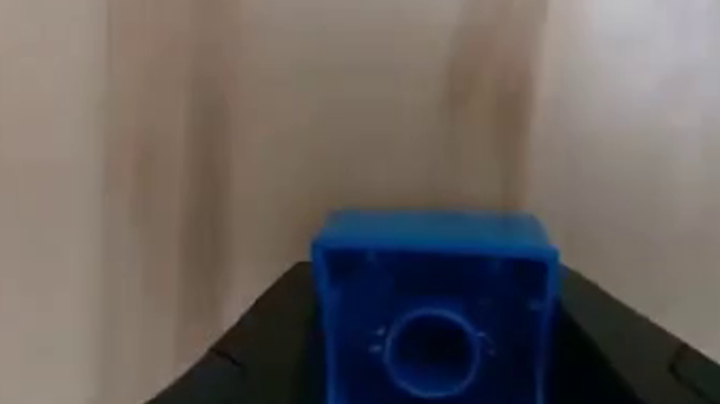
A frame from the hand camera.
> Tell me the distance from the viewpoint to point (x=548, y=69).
10.6 cm from the camera.
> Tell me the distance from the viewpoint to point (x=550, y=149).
10.8 cm from the camera.
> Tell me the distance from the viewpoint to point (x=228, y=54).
11.3 cm from the camera.
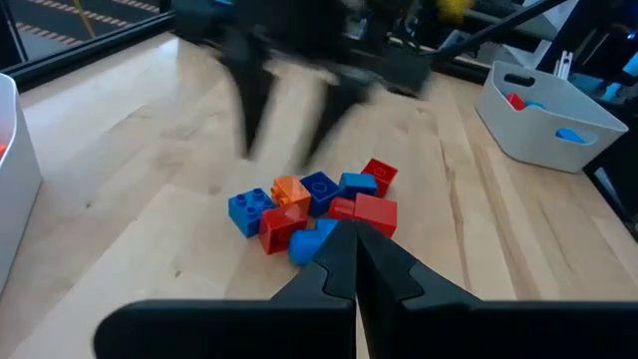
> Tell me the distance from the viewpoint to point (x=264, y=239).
25.8 cm from the camera.
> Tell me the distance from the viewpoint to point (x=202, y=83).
44.6 cm from the camera.
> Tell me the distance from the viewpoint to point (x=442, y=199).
36.1 cm from the camera.
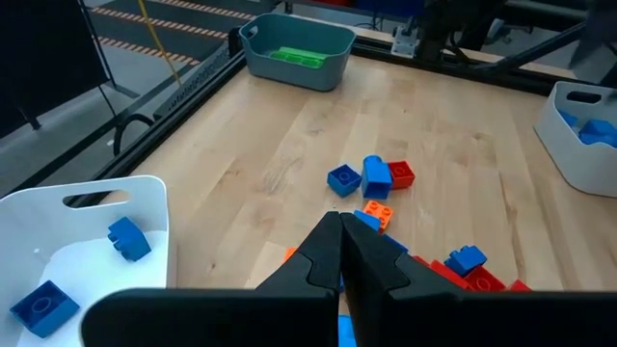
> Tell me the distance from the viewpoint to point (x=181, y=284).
30.6 cm from the camera.
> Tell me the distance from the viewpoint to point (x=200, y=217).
36.2 cm from the camera.
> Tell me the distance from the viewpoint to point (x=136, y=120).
143.8 cm from the camera.
